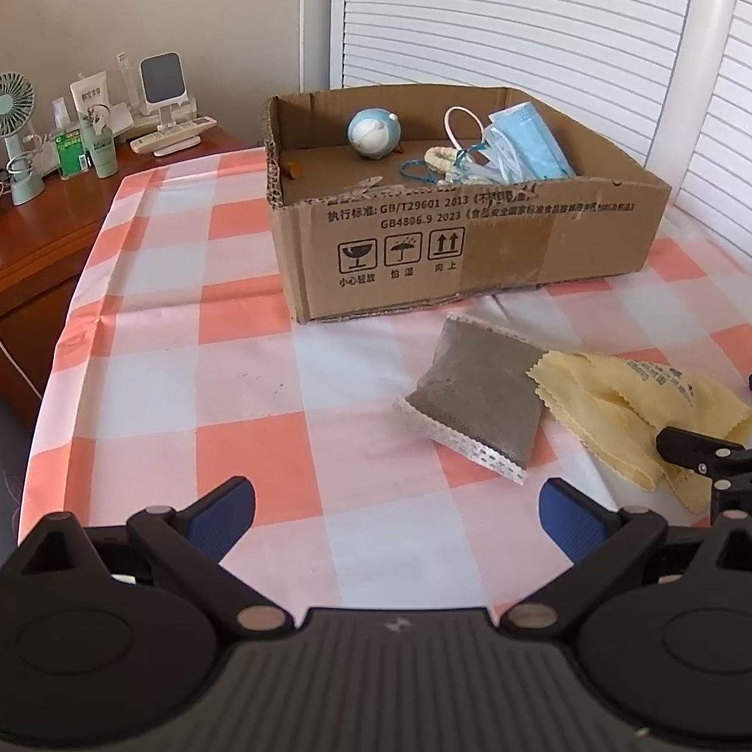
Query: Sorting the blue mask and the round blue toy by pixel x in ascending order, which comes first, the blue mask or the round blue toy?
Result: The round blue toy.
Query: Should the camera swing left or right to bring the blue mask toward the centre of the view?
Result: Right.
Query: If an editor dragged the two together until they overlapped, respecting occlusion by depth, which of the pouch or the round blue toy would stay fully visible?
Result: The pouch.
